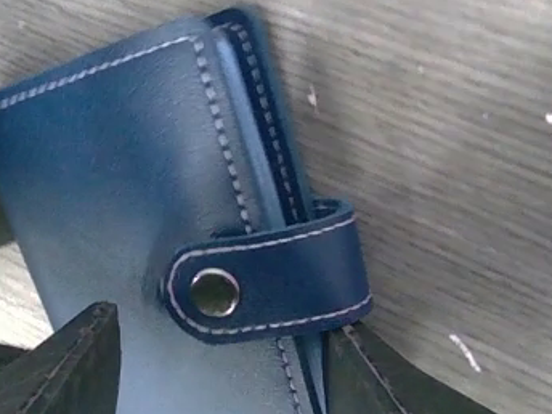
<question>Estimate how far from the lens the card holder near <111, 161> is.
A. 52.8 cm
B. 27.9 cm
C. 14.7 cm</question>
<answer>C.</answer>
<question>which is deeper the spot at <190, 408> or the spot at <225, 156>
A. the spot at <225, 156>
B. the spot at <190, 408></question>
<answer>B.</answer>
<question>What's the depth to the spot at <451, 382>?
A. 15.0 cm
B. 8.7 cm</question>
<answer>A.</answer>
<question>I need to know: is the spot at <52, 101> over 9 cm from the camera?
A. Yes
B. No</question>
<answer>A.</answer>
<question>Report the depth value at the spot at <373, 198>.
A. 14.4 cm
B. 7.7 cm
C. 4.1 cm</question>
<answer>A.</answer>
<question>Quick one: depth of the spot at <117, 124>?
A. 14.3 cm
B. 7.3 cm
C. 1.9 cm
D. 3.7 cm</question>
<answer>A.</answer>
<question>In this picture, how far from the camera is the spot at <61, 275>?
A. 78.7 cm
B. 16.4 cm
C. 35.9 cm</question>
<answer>B.</answer>
